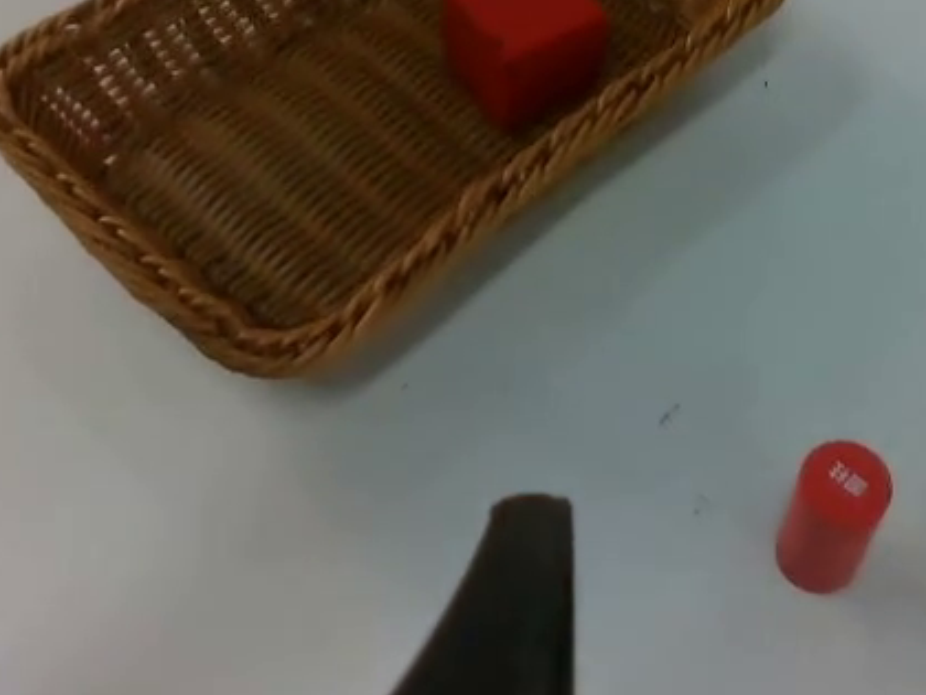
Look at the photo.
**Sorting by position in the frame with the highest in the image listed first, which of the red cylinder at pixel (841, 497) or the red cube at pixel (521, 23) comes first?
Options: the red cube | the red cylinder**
the red cube

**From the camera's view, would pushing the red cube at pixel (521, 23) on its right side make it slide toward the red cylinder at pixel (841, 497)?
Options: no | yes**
no

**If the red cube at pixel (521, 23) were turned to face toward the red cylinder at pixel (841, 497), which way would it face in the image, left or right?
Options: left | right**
right

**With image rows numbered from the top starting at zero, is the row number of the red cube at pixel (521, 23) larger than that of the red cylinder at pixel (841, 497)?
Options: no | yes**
no

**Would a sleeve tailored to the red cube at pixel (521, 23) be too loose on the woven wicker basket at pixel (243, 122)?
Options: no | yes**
no

